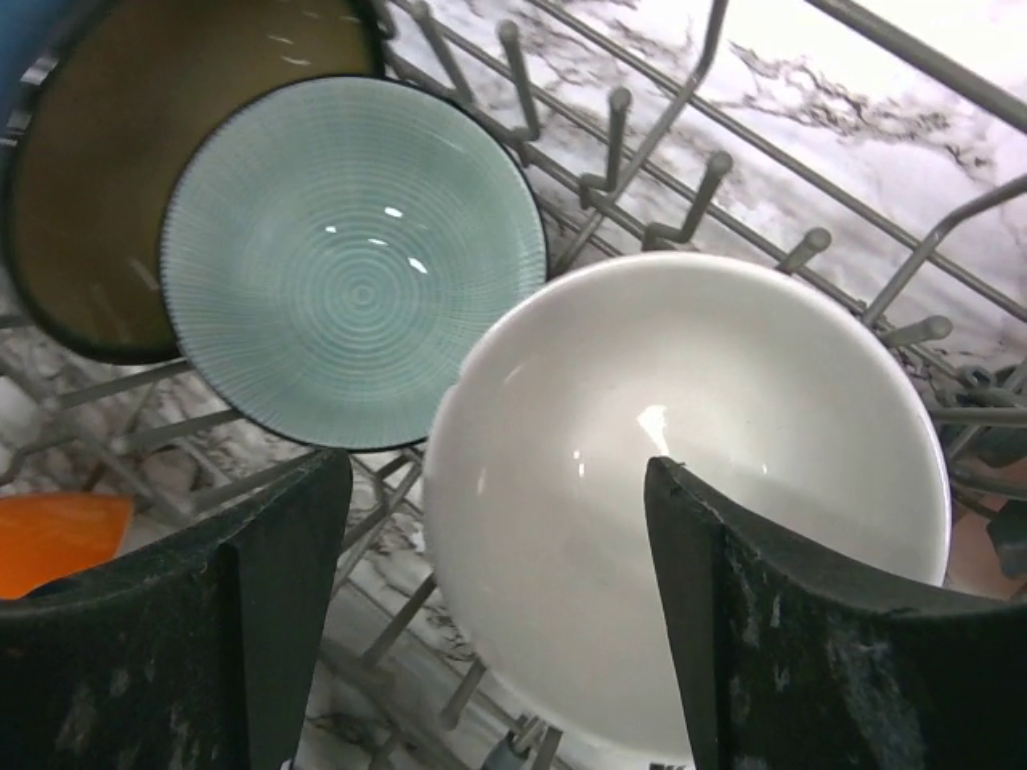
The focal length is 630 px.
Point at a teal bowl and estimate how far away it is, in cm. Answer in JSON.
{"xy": [355, 231], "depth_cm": 21.2}
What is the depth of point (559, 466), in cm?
18.8
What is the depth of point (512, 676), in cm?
15.3
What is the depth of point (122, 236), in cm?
16.3
